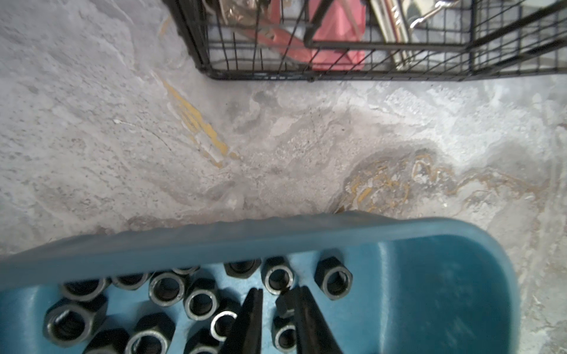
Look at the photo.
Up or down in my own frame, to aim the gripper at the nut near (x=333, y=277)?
down
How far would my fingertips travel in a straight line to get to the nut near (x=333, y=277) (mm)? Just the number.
50
